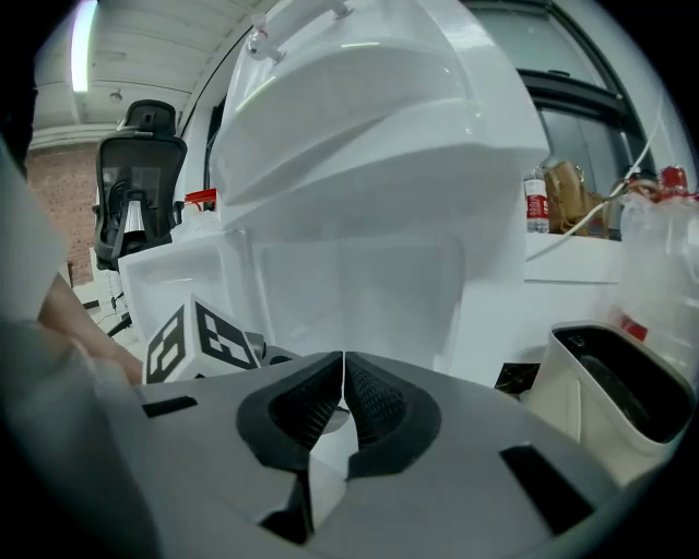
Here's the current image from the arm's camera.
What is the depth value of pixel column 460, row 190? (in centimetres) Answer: 7.2
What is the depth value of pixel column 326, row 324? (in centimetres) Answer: 32.5
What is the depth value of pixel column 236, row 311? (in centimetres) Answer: 21.1
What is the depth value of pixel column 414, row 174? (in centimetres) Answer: 6.8
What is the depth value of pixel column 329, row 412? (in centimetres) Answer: 8.7
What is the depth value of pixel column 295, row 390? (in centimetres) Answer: 6.3
